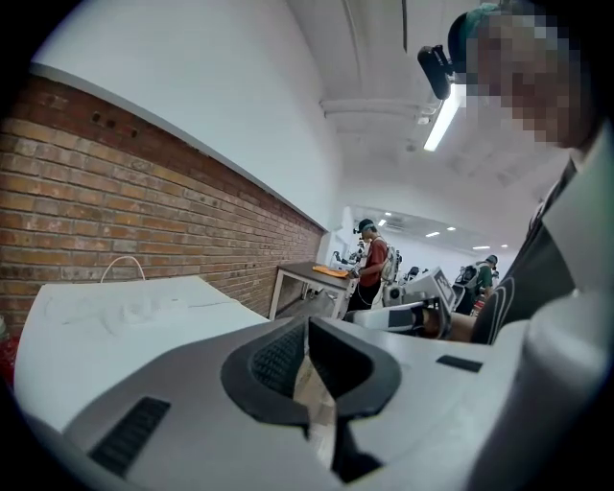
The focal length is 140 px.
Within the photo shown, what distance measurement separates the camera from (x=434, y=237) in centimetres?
399.7

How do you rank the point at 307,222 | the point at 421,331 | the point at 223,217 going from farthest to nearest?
the point at 307,222 → the point at 223,217 → the point at 421,331

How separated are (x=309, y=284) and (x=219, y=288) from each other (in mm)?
2201

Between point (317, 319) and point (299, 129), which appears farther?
point (299, 129)

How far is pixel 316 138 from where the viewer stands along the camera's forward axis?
1.511 m

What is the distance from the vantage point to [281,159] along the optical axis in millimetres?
1053

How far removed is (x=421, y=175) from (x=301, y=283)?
342.2 cm

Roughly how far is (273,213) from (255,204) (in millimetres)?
282

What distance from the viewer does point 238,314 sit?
1.766 ft

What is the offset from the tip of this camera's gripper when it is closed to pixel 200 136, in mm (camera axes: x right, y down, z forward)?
(-479, -536, 356)

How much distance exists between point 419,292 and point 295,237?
1.795m

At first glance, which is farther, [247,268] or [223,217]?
[247,268]

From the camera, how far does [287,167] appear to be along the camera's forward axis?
1.153 meters

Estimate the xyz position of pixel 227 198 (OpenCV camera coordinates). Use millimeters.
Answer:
(-516, -304, 863)

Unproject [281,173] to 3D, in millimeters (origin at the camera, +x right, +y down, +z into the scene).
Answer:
(-203, -591, 1108)

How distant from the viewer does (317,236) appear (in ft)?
9.335

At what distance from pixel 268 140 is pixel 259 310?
1.615m

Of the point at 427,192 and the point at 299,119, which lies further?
the point at 427,192

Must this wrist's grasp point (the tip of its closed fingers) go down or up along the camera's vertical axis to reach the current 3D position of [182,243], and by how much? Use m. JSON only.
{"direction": "up", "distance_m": 0.064}

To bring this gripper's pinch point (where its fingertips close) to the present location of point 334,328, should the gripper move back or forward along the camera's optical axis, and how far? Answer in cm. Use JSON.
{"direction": "back", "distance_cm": 2.2}

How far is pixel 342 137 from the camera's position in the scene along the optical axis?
2.322 m

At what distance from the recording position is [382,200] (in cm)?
281.3

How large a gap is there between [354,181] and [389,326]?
336.4 centimetres

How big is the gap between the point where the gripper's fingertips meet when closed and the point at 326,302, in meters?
3.059

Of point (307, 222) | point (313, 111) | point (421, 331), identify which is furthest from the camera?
point (307, 222)

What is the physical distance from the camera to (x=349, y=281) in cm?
169.9

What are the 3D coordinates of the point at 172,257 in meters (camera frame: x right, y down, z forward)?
(-0.702, 0.065, 0.599)
